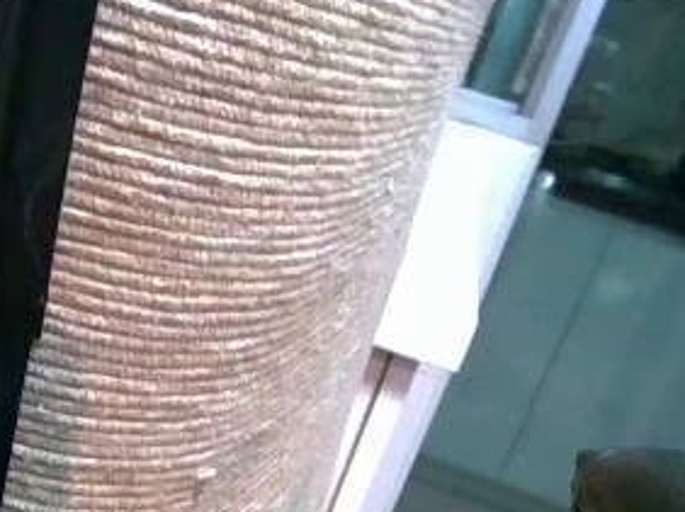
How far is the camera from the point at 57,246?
0.094 meters

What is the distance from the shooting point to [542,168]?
3.877 ft

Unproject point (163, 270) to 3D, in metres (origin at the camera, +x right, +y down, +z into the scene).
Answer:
(-0.018, 0.002, 0.102)

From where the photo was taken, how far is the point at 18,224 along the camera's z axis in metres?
0.089

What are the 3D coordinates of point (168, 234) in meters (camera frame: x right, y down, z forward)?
(-0.018, -0.002, 0.100)

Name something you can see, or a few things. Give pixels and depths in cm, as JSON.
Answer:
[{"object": "black door seal", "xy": [23, 154], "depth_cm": 8.7}]

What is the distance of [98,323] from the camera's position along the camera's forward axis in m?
0.101

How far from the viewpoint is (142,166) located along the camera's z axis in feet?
0.316

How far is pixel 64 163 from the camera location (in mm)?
88

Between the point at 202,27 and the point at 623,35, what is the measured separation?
1119mm

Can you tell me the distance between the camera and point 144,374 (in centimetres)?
10.6

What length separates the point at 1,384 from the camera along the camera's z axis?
0.096 meters
